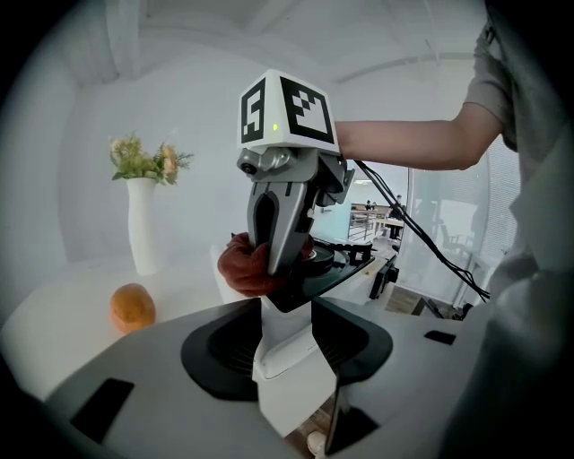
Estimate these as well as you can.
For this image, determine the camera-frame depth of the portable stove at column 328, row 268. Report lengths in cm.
19.7 centimeters.
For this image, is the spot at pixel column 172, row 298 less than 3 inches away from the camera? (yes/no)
No.
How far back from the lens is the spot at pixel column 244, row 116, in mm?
106 millimeters.
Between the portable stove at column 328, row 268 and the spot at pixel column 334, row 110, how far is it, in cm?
239.5 centimeters.
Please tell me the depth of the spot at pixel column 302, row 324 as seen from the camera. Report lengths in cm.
10.7 centimeters.
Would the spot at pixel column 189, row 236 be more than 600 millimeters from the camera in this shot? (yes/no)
No.
